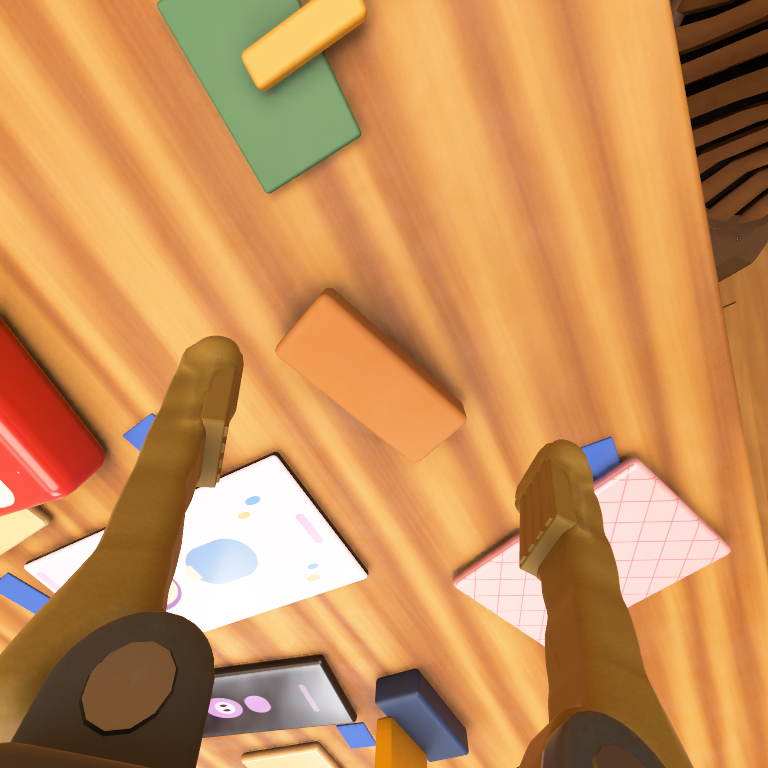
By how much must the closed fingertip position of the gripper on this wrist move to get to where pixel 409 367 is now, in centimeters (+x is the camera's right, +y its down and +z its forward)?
(1.3, -2.4, 10.1)

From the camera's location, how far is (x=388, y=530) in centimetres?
32.4

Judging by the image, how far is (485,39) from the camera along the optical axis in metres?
0.187

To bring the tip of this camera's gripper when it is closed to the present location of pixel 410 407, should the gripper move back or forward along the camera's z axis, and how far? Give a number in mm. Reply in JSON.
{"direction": "forward", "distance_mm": 109}

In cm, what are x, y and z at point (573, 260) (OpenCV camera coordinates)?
(10.9, -7.1, 22.8)

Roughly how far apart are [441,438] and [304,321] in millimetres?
112

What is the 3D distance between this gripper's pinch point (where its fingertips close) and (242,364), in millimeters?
51

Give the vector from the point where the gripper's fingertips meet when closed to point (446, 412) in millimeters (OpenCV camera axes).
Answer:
(37, 4, 110)

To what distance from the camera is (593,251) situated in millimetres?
225

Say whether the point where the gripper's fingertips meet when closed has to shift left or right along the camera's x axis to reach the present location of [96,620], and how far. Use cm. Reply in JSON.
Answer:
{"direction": "left", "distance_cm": 4.0}

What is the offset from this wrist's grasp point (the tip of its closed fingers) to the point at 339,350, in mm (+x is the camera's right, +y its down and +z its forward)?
(-28, -33, 95)

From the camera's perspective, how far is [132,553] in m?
0.061

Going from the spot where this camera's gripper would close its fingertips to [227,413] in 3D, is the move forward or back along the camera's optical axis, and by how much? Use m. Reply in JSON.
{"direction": "back", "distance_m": 0.037}

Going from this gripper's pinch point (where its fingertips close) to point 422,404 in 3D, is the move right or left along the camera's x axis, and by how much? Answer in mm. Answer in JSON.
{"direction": "right", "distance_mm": 22}

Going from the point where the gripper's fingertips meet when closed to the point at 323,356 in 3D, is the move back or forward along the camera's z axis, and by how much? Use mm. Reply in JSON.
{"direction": "forward", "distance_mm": 97}

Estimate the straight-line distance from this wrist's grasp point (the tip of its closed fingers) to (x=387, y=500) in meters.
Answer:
0.192

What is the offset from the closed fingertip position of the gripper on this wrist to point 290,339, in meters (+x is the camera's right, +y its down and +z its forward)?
(-0.056, -0.039, 0.094)

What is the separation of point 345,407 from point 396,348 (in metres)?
0.049

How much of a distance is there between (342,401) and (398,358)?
44mm

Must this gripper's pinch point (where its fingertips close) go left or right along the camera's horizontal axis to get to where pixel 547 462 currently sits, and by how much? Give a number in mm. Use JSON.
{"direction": "right", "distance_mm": 50}
